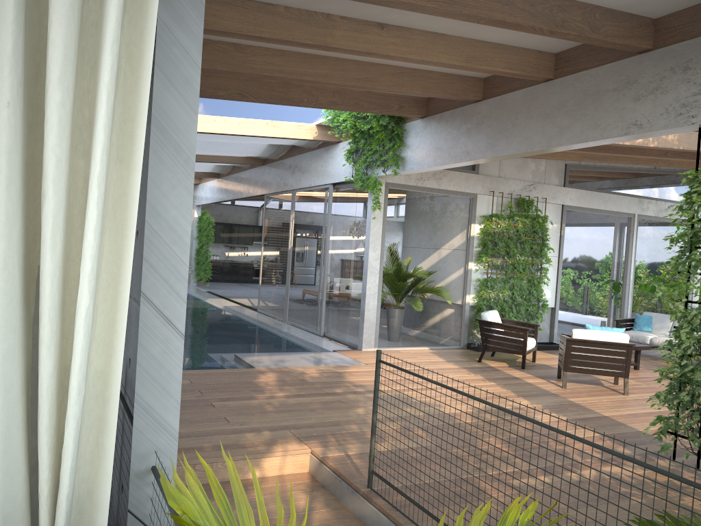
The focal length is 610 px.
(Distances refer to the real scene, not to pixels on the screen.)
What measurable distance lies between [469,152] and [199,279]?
14577 mm

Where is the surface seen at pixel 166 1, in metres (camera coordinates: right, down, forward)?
(-0.55, -0.78, 1.81)

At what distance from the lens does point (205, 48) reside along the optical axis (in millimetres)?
5685

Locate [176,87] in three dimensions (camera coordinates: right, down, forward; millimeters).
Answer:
(-526, -532, 1839)

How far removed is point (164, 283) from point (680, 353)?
14.3ft

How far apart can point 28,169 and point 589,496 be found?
13.0 feet

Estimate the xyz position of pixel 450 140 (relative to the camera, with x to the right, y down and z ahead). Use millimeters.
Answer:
(1261, -1545, 7635)

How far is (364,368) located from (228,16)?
484 centimetres

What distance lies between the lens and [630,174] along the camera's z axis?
12.0 metres

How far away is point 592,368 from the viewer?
761cm

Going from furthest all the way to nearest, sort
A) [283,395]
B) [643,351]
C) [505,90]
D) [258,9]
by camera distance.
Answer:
1. [643,351]
2. [505,90]
3. [283,395]
4. [258,9]

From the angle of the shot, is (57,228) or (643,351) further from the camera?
(643,351)

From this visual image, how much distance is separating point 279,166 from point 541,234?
5755mm

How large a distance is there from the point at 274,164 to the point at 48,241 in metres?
12.2

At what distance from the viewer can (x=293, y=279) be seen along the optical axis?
12247mm

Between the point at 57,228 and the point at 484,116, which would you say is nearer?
the point at 57,228

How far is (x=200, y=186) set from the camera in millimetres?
20114

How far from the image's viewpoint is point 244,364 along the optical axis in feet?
26.5

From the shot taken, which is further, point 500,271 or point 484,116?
point 500,271

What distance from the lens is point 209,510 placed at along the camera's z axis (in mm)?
804

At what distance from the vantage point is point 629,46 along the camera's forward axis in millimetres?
5073

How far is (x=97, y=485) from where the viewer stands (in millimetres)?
1717

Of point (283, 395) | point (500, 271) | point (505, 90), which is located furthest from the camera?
point (500, 271)
